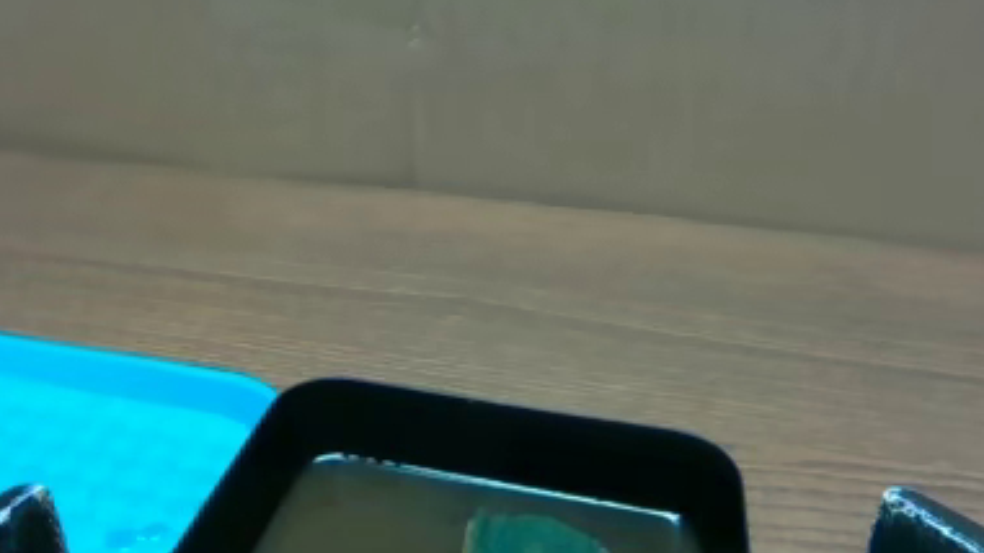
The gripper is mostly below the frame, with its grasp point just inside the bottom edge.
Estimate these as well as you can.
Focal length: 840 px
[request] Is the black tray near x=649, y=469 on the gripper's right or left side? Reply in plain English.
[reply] Aligning the TCP with the black tray requires a shift to the right.
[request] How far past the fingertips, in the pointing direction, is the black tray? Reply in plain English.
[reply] Depth-wise, along the approach, the black tray lies in front of the fingers by 0.196 m.
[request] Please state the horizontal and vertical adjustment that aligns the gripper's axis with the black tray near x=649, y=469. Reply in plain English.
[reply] To center the black tray near x=649, y=469 on the tool axis, the gripper moves 0.075 m right and 0.159 m down.
